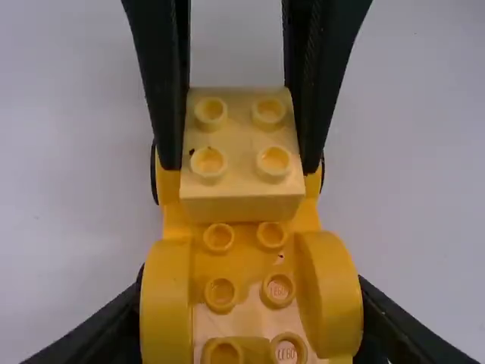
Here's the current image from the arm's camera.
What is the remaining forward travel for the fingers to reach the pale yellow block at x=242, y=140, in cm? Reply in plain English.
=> Ignoring sideways offset, the pale yellow block at x=242, y=140 is ahead of the fingertips along the approach axis by 0.8 cm.
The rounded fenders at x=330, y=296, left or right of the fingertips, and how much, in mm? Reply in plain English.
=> Taken left-right from the claw, the rounded fenders at x=330, y=296 is located 19 mm right.
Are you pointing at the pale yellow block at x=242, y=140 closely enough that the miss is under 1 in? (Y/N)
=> N
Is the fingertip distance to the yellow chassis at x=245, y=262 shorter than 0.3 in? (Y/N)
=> N
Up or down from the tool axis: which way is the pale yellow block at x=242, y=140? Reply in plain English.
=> In the gripper's own frame, the vertical direction toward the pale yellow block at x=242, y=140 is up.
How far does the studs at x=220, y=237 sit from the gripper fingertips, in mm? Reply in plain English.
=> Straight-line range from the fingertips to the studs at x=220, y=237: 23 mm.
